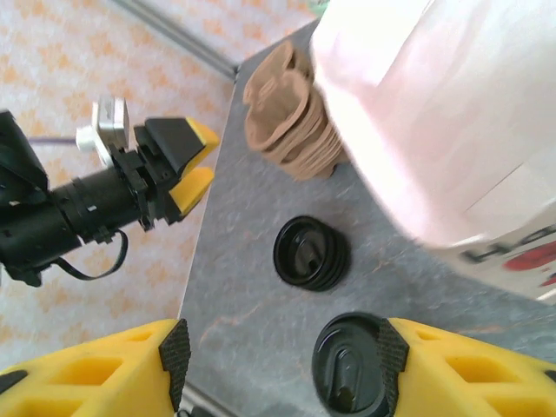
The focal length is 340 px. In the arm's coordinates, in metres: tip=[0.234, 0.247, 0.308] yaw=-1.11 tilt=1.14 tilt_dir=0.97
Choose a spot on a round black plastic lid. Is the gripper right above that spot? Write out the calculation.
Round black plastic lid: at (346, 362)
Where the gripper would land: (542, 359)
Offset right in the image ~ -0.108 m
Offset up in the image ~ -0.001 m
Image right, in the arm's axes = (cos(yaw), sin(yaw)) = (cos(-1.11), sin(-1.11)) = (0.445, -0.896)
Image up, in the arm's axes = (-sin(yaw), cos(yaw)) = (0.896, 0.445)
Move = offset right * image right + offset up * image up = -0.108 * (0.445, -0.896) + (-0.001) * (0.896, 0.445) = (-0.049, 0.096) m
Target = tip + move = (0.234, 0.247) + (-0.049, 0.096) = (0.185, 0.343) m
Distance to move = sqrt((-0.049)**2 + 0.096**2) = 0.108 m
Lined up (within 0.02 m)? 0.108 >= 0.02, so no
